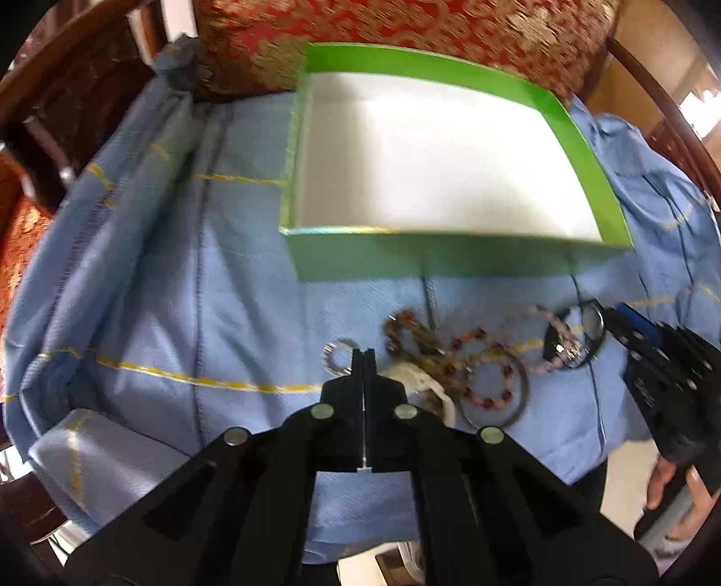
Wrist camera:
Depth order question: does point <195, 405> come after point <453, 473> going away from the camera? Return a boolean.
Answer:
true
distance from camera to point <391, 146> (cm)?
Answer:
approx. 23.1 cm
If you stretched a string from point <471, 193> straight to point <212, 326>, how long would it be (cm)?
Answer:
approx. 23.5 cm
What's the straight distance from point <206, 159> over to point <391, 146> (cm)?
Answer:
approx. 16.8 cm
